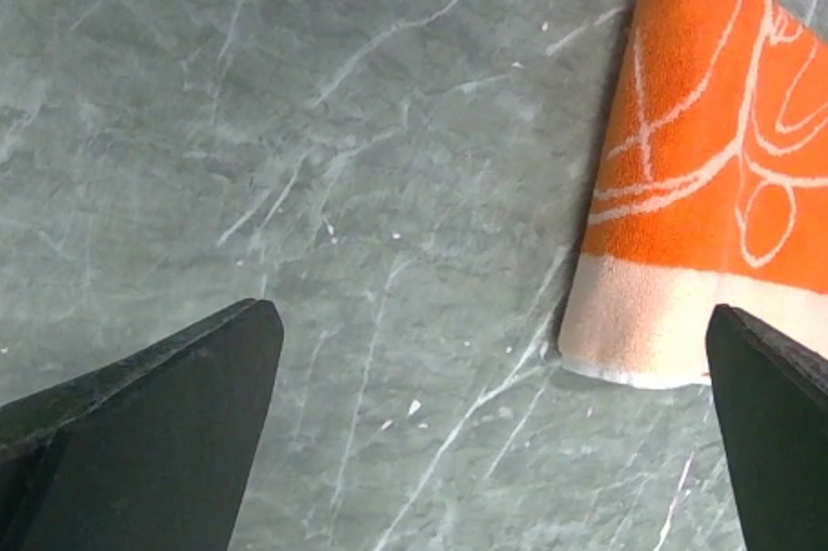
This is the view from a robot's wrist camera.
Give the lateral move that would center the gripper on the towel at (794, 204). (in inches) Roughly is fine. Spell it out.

Six inches right

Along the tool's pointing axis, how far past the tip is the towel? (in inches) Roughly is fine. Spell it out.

Seven inches

